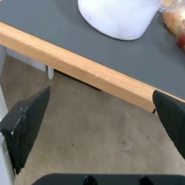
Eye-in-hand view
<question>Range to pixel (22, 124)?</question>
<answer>7.9 centimeters</answer>
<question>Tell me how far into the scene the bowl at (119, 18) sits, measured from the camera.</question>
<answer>25.6 centimeters</answer>
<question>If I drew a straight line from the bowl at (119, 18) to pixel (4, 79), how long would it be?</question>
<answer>106.2 centimeters</answer>
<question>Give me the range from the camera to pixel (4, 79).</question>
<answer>99.1 centimeters</answer>
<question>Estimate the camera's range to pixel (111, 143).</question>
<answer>92.2 centimeters</answer>
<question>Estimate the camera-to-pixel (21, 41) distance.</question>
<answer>23.1 centimeters</answer>
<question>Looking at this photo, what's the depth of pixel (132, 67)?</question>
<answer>26.1 centimeters</answer>
